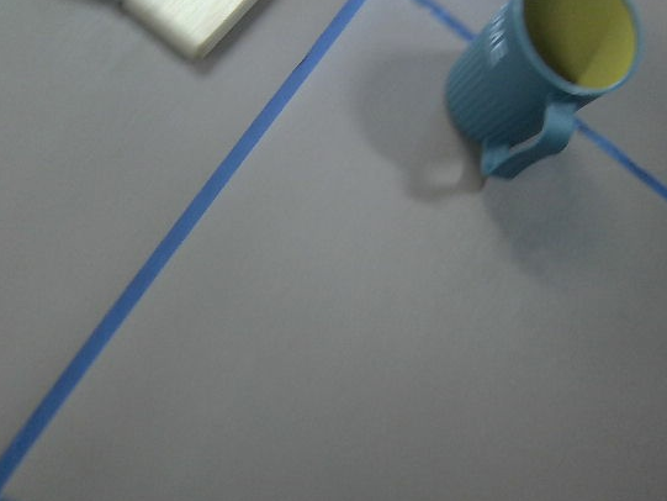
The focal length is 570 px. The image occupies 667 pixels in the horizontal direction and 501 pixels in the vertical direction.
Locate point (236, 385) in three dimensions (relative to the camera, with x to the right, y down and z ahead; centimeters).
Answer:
(-5.8, 8.1, 34.4)

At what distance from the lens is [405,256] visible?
390mm

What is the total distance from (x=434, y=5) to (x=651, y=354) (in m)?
0.307

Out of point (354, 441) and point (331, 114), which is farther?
point (331, 114)

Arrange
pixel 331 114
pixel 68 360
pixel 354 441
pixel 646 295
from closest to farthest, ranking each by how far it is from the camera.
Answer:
pixel 68 360 → pixel 354 441 → pixel 331 114 → pixel 646 295

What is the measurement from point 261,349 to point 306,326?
3.2cm

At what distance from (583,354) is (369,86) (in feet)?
0.803

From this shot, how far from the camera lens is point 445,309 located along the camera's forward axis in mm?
390

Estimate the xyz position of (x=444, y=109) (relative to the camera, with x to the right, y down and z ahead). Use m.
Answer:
(0.081, -0.103, 0.420)

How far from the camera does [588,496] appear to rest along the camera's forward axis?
39.2cm

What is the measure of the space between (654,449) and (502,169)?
22.9 centimetres

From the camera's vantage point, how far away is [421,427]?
14.57 inches

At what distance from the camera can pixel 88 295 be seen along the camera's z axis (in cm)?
33.3

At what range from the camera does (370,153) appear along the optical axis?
39.8cm

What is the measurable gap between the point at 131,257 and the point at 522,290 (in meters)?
0.264

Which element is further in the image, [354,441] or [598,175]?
[598,175]

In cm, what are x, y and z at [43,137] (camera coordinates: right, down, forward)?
(-17.5, -6.8, 34.6)

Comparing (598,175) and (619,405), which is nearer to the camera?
(619,405)

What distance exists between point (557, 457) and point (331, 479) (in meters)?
0.160

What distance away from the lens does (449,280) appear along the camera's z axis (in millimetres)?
395

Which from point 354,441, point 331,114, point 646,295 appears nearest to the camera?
point 354,441

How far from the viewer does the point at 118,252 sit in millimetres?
343

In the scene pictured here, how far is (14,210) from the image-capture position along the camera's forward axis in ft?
1.094
